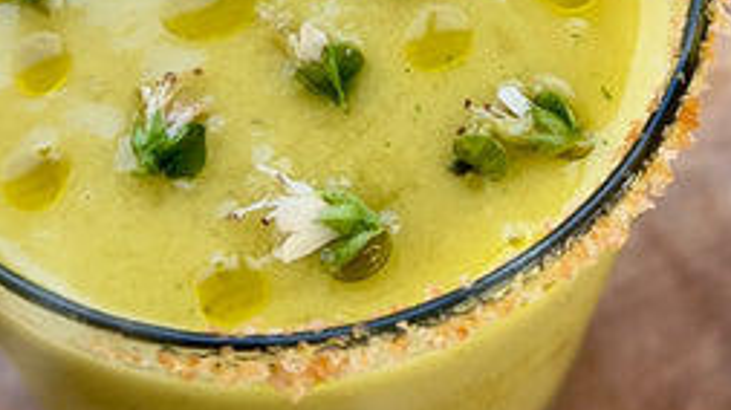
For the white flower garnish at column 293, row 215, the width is 0.7 centimeters.
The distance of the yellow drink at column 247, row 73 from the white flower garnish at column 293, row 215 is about 2.1 centimeters.
